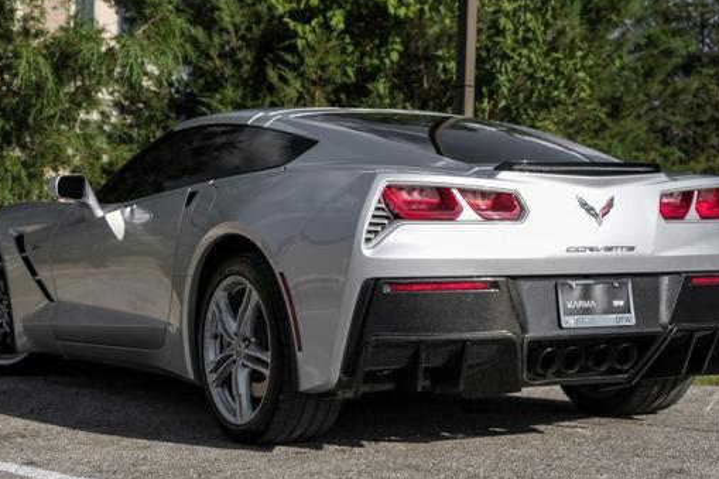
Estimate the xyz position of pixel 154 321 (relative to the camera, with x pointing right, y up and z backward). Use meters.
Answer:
(-0.92, -0.37, -6.32)

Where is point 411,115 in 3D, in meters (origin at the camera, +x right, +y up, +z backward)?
(0.24, 0.57, -6.56)

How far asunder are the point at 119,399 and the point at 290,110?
1.72 metres

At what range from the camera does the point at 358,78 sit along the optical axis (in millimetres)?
13402

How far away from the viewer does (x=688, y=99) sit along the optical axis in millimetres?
20030

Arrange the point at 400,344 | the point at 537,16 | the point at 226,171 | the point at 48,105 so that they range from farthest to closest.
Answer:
the point at 537,16, the point at 48,105, the point at 226,171, the point at 400,344

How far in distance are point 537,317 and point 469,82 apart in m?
5.39

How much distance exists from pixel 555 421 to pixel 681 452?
0.90 meters

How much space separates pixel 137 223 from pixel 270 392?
1438mm

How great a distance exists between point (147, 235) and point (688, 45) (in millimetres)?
15124

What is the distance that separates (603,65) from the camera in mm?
16724

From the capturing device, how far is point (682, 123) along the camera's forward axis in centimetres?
1965

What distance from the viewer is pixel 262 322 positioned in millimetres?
5689

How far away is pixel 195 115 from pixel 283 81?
0.87m

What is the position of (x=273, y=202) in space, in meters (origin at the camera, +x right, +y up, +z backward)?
(-0.34, 0.14, -5.54)

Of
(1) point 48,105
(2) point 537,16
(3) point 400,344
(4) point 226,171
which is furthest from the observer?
(2) point 537,16

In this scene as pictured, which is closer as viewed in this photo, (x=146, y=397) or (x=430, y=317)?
(x=430, y=317)

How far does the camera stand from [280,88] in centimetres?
1259

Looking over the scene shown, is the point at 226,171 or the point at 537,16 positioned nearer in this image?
the point at 226,171

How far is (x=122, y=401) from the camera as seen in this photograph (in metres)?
6.89

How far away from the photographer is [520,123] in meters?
13.9

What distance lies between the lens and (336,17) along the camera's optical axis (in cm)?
1259

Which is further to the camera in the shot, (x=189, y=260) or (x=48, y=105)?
(x=48, y=105)
